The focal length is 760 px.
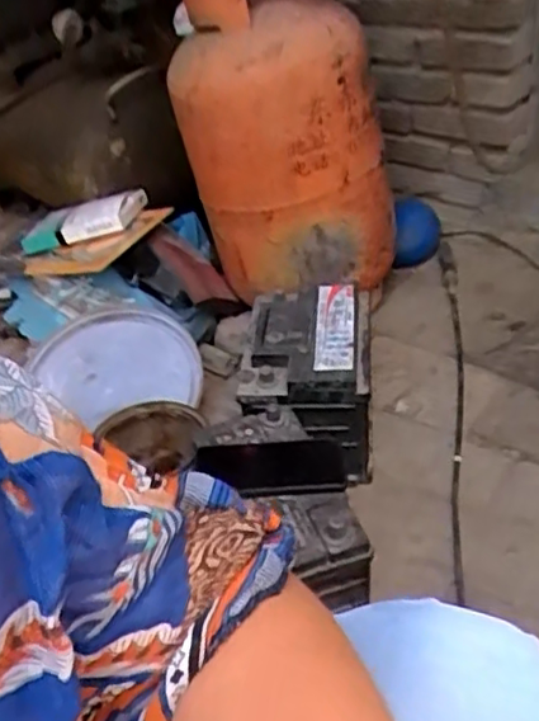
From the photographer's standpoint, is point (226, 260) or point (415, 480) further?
point (226, 260)

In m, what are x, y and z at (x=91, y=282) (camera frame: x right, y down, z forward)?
(-0.298, -0.131, 1.277)

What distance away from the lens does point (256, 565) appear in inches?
10.87

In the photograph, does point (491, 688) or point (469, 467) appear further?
point (469, 467)

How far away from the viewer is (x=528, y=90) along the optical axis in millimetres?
1379

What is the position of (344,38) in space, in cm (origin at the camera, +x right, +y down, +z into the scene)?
(11.7, -50.4, 122.0)

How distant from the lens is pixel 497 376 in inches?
47.13

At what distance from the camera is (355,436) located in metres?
1.00

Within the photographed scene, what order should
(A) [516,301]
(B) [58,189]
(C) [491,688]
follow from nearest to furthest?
1. (C) [491,688]
2. (A) [516,301]
3. (B) [58,189]

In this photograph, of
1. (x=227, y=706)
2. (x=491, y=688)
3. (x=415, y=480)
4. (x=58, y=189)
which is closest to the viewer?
(x=227, y=706)

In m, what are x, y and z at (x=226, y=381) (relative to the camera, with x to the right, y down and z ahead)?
(-0.074, 0.036, 1.304)

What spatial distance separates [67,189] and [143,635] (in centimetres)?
131.8

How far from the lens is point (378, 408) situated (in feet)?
3.99

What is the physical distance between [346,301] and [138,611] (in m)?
0.86

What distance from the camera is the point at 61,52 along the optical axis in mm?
1464

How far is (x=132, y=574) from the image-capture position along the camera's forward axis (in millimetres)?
240

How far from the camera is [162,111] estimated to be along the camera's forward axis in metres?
1.37

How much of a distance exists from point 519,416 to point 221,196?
0.58 metres

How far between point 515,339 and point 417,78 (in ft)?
1.90

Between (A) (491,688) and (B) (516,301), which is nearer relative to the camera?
(A) (491,688)

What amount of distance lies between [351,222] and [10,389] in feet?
3.40

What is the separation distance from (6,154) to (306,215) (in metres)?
0.74

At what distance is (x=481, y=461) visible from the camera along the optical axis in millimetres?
1076
